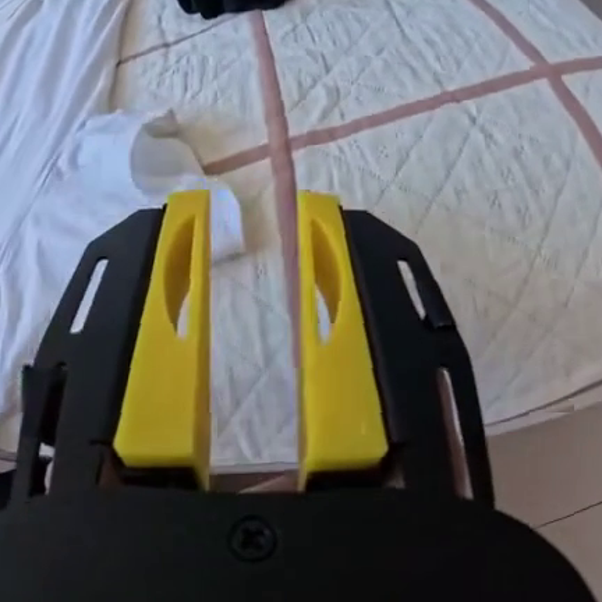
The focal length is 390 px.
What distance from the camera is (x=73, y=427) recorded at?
0.062 m

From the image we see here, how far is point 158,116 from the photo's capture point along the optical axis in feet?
0.790

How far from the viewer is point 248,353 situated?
20.3 cm

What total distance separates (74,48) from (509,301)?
0.526 metres

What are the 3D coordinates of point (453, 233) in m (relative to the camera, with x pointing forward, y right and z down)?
(0.191, 0.079, -0.033)

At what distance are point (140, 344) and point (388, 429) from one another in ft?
0.164

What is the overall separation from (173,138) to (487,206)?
0.211m

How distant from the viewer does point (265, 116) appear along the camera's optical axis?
242 mm

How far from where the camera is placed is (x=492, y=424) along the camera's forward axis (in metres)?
0.195

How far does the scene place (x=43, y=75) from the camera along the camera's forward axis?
35.8cm

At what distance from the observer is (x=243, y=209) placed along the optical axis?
21.9cm

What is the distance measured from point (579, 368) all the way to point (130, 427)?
211 millimetres

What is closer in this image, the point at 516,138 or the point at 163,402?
the point at 163,402

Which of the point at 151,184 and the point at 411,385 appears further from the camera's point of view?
the point at 151,184

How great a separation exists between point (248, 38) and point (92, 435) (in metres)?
0.339

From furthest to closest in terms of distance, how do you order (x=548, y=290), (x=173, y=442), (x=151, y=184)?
(x=151, y=184)
(x=548, y=290)
(x=173, y=442)

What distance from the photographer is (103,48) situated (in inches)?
13.41

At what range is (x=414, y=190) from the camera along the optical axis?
200mm

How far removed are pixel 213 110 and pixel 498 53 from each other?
21.1 cm

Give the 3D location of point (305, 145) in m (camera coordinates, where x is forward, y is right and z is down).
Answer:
(0.225, 0.004, -0.094)

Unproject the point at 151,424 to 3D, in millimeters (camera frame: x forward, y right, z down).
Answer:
(64, -26, 22)

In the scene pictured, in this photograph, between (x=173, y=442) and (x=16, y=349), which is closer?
(x=173, y=442)

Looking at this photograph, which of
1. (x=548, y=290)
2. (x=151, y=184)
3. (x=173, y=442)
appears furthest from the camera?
(x=151, y=184)
